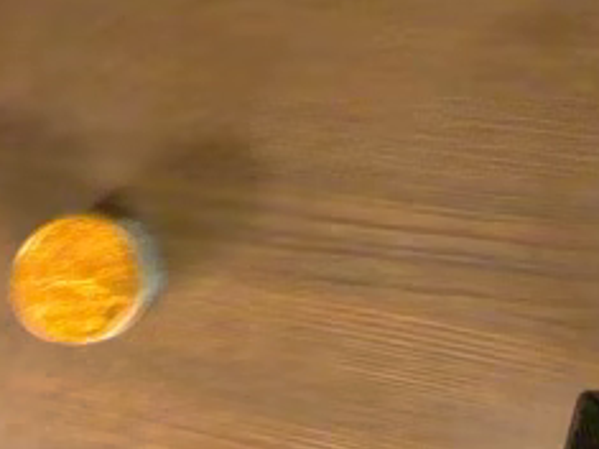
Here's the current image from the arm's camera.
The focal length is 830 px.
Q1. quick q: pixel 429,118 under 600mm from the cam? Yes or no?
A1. Yes.

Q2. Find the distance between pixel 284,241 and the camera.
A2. The depth of pixel 284,241 is 306mm.

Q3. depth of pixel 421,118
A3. From where the picture was taken, pixel 421,118 is about 310mm away.

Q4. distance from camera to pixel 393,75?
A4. The distance between the lens and pixel 393,75 is 310mm.

